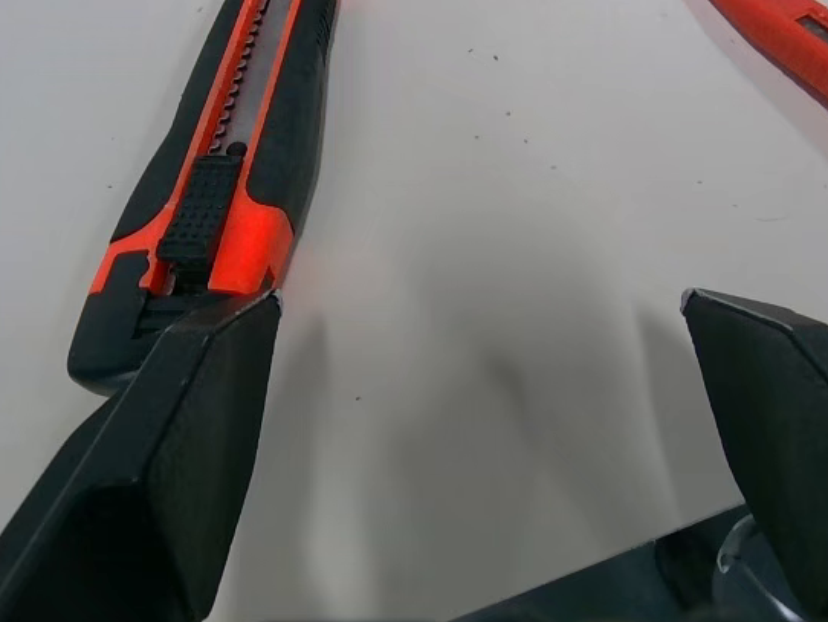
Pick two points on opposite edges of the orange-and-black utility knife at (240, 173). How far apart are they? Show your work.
Actual size ≈ 3.7 cm
Edges: (165, 137), (305, 205)
Apparent size = √((305 - 165)² + (205 - 137)²) = 156 px
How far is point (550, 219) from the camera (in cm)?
13.6
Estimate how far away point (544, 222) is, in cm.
13.6
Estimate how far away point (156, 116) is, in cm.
14.7
